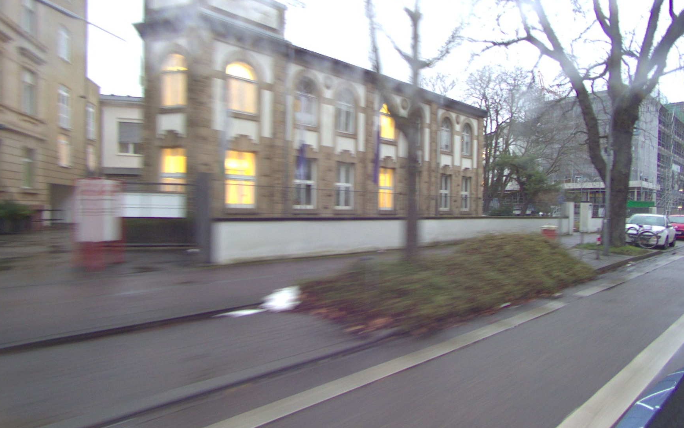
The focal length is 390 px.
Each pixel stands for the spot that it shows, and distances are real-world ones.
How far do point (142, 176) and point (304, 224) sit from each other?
8.46 m

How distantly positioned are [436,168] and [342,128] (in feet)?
24.6

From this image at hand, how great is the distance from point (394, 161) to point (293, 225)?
41.3 feet

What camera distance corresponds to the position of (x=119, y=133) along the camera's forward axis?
29401 millimetres

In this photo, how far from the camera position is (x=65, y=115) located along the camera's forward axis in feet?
77.1

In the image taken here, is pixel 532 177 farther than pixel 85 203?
Yes

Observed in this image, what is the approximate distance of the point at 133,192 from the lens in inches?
417

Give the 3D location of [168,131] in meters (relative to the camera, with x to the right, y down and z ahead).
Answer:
(-6.58, -3.01, 14.62)

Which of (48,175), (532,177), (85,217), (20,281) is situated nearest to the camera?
(20,281)

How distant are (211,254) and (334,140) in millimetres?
10679

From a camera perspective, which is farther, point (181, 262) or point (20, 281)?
point (181, 262)

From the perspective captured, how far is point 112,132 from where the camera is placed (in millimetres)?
29186

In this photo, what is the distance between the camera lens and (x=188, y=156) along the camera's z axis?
46.9ft

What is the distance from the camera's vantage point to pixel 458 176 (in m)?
25.6

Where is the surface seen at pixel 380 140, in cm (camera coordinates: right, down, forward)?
(131, -241, 1336)

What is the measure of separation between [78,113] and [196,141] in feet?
54.9

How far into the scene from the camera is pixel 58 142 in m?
22.6

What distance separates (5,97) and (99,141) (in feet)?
37.9

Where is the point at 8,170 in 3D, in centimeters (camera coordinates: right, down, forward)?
(-1558, -193, 1798)

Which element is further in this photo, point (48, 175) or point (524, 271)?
point (48, 175)

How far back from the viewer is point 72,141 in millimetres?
24398

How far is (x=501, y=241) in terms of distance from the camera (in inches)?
348

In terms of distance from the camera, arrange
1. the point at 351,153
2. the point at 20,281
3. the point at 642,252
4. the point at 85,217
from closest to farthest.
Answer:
the point at 20,281 → the point at 85,217 → the point at 642,252 → the point at 351,153
